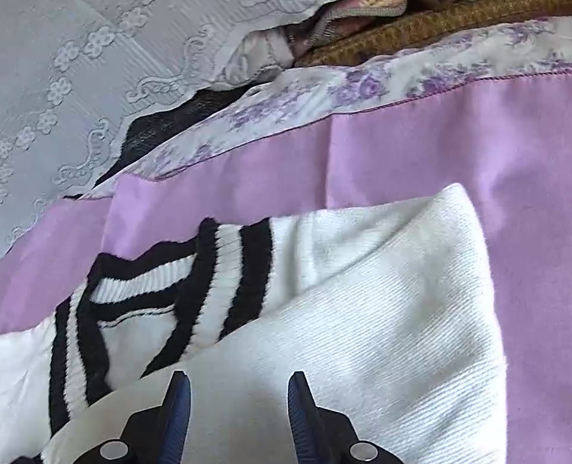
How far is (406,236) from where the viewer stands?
0.158m

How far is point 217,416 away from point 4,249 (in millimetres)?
786

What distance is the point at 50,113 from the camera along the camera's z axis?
485 millimetres

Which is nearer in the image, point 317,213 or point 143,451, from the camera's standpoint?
point 143,451

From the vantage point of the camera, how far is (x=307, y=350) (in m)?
0.147

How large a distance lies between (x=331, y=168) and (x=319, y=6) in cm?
26.1

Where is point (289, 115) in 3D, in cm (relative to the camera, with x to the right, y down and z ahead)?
(0.4, -9.7, 29.5)

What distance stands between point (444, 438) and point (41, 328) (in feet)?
1.132

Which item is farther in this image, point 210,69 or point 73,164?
point 73,164

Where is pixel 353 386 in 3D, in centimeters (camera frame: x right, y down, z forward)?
(2.7, 5.8, 13.0)

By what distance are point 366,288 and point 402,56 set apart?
219 mm

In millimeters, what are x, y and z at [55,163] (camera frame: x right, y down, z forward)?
(-397, -137, 545)

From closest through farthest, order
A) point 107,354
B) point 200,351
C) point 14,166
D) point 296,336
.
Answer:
1. point 296,336
2. point 200,351
3. point 107,354
4. point 14,166

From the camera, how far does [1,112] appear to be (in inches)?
18.52

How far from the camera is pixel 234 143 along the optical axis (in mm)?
315

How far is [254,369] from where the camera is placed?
0.490 feet

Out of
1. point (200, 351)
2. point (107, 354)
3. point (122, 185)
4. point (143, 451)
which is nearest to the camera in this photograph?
point (143, 451)

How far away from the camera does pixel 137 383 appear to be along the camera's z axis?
17.5 centimetres

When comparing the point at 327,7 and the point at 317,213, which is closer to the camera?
the point at 317,213

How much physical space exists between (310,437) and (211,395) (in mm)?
82

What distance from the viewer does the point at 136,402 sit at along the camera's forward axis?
0.165 meters

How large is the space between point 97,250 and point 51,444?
0.233 m

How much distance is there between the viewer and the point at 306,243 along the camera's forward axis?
0.189 m
